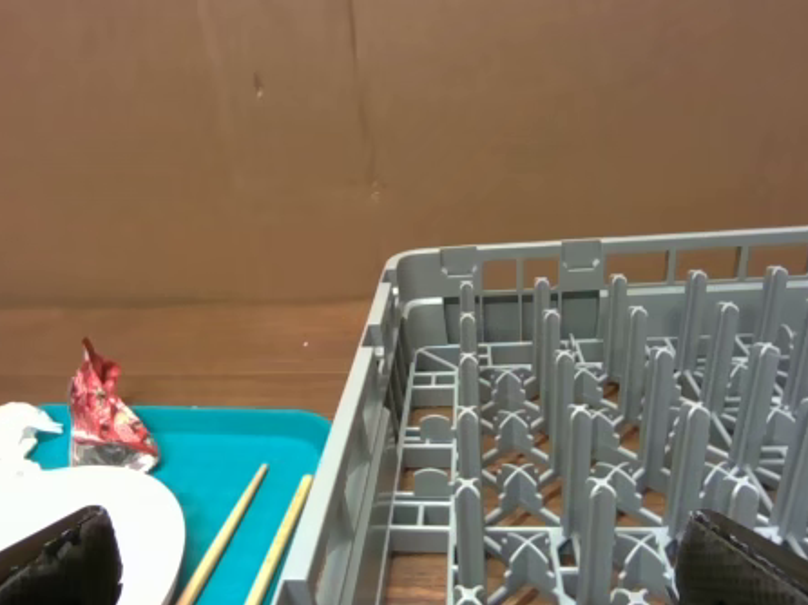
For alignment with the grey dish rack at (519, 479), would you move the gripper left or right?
right
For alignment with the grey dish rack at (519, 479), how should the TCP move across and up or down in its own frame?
6.8 cm right, then 14.3 cm down
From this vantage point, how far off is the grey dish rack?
approximately 32.7 cm
